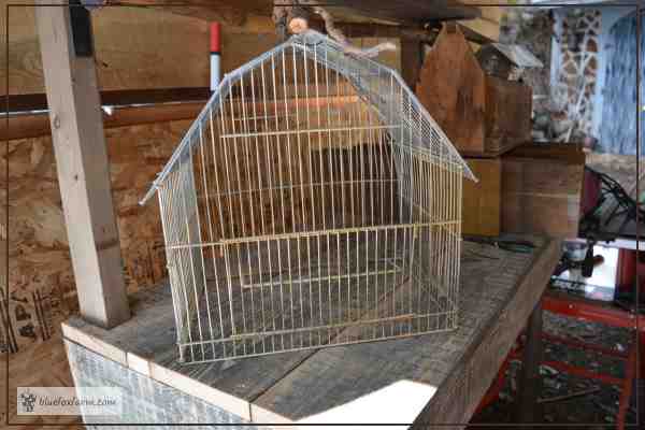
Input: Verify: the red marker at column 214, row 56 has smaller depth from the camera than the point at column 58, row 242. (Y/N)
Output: N
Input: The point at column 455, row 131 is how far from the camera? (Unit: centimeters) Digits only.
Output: 118.8
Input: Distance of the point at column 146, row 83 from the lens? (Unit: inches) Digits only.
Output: 44.5
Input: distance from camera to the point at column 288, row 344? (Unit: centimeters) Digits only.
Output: 89.2
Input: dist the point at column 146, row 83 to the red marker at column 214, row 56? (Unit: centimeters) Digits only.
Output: 14.9
